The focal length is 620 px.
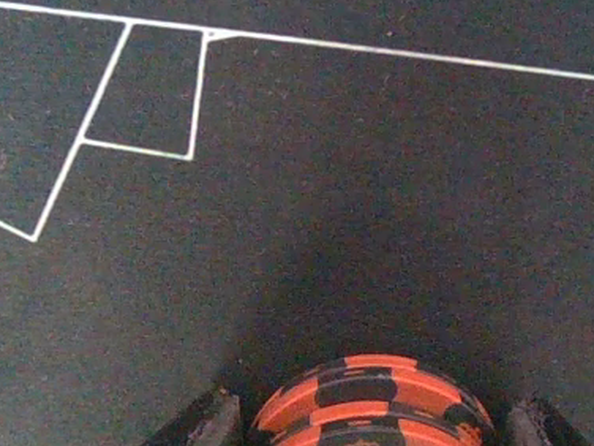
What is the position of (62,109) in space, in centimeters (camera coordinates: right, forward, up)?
(-3.2, 9.0, 1.6)

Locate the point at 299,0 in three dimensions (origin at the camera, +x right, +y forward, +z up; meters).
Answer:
(0.000, 0.085, 0.030)

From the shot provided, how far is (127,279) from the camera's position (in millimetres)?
95

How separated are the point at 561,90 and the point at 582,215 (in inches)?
0.75

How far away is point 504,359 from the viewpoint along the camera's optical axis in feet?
0.311

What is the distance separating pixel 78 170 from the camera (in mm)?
92

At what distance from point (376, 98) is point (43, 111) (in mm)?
46

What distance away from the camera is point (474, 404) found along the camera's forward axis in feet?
0.295

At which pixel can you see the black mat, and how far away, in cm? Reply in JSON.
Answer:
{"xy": [338, 196], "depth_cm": 9.1}

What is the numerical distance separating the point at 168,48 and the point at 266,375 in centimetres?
5.0

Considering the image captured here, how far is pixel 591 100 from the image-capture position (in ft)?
0.281

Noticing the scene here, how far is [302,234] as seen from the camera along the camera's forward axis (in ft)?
0.302

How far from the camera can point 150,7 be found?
86 mm

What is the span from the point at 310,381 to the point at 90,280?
0.117 feet

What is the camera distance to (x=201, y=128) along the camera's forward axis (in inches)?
3.52
